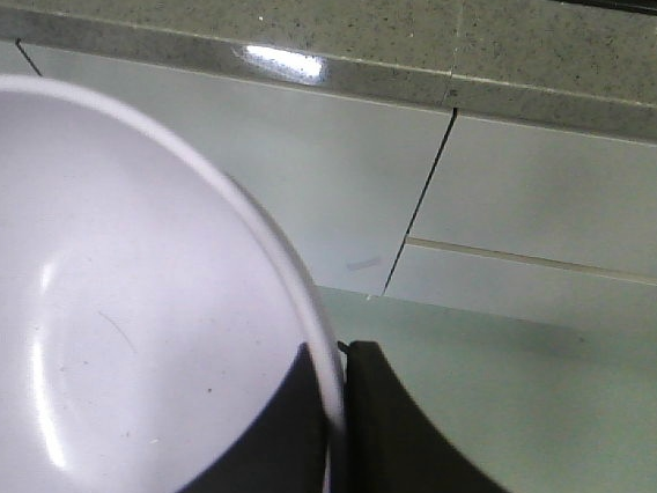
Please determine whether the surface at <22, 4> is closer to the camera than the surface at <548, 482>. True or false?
True

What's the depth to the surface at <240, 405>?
Approx. 5.6 in

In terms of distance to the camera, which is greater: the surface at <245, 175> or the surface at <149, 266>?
The surface at <245, 175>

